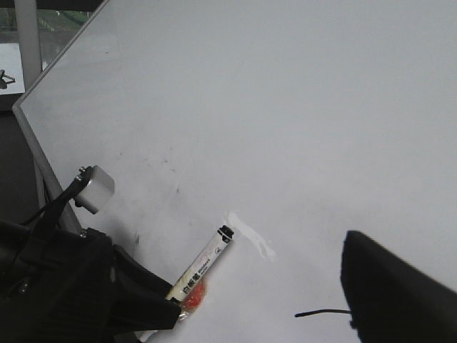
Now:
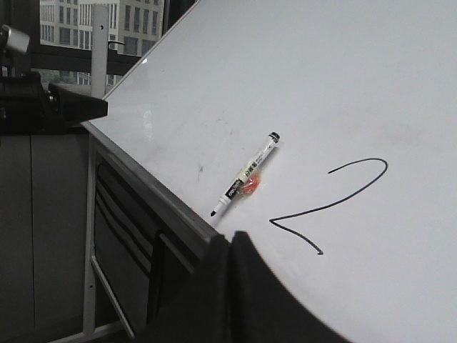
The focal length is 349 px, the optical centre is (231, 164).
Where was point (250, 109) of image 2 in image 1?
[204, 157]
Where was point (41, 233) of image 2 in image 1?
out of view
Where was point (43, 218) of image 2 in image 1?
out of view
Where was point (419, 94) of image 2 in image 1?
[437, 213]
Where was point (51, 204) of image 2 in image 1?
out of view
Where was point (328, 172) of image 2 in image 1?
[296, 315]
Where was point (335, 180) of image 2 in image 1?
[305, 331]
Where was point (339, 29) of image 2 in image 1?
[331, 48]
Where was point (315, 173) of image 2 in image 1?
[277, 307]
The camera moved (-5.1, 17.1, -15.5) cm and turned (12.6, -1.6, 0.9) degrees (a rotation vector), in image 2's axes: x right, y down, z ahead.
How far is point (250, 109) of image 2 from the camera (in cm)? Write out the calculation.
Match in image 1: (204, 157)
Lens distortion: small
With the camera's turn undone = (204, 157) rotated by (-12.6, 1.6, -0.9) degrees = (214, 235)
Shift in y = 235 − 109 = 126 px
Pixels from centre = 235 − 164 = 71 px
Depth = (focal length × move down − pixels from centre × move ahead) / shift = (349 × 17.1 − 71 × (-15.5)) / 126 = (5967.9 − (-1100.5)) / 126 = 7068.4 / 126 = 56.1 cm
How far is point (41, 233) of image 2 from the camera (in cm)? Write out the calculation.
Match in image 1: out of view, so can't triangulate
Depth ≈ 108.9 cm
